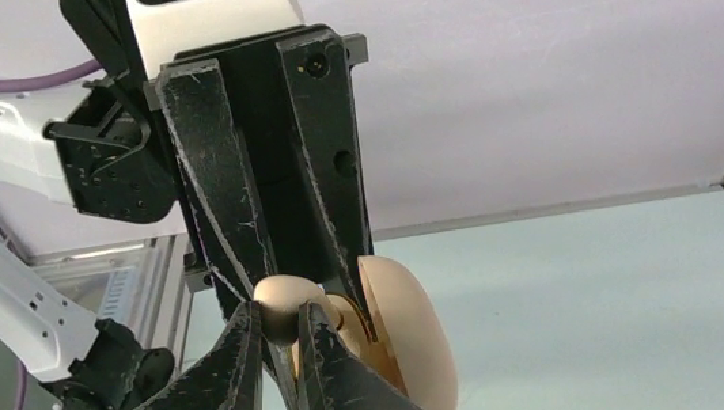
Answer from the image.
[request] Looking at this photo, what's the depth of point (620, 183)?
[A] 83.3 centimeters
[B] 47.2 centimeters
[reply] [A]
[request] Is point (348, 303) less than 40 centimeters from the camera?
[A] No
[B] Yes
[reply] [B]
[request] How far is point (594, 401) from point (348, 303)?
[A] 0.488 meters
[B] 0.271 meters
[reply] [A]
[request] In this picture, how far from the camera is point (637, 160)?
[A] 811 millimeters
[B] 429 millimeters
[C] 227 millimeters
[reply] [A]
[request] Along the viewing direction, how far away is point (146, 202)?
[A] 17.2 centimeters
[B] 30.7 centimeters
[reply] [B]
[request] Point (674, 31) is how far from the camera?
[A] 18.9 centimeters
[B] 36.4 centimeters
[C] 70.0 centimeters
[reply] [C]
